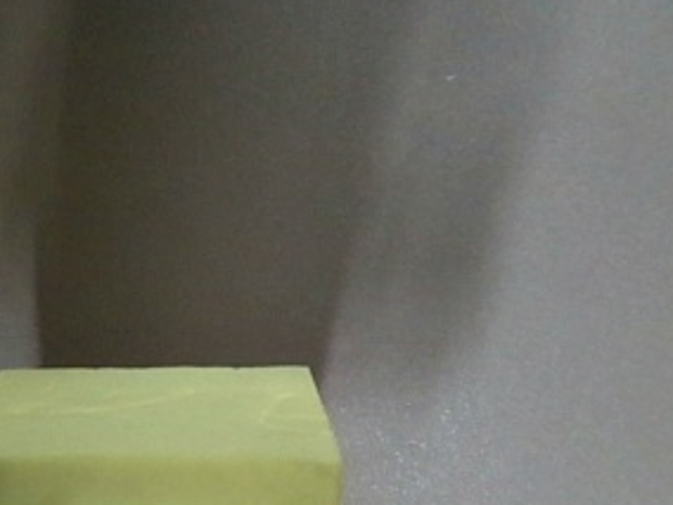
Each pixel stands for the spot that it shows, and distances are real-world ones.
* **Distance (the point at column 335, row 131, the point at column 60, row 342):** 8 cm
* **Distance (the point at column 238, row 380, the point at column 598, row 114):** 10 cm
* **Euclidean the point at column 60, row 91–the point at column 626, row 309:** 14 cm
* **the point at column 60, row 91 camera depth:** 20 cm
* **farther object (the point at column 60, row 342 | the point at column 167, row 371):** The point at column 60, row 342
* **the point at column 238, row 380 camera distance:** 17 cm
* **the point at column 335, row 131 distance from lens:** 21 cm
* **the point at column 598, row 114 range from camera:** 21 cm
